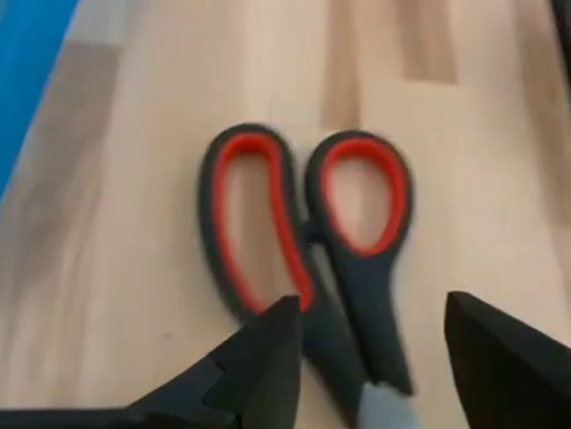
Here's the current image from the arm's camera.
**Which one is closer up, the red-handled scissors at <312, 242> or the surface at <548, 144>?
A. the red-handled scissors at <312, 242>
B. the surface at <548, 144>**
A

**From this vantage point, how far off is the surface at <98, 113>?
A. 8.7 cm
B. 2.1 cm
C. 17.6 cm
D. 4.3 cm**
C

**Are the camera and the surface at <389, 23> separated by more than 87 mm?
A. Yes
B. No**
A

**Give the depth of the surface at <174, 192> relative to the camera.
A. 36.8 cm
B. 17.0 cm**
B

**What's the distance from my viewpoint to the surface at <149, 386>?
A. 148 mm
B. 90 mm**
A

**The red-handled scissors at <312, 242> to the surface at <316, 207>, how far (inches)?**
0.5 in

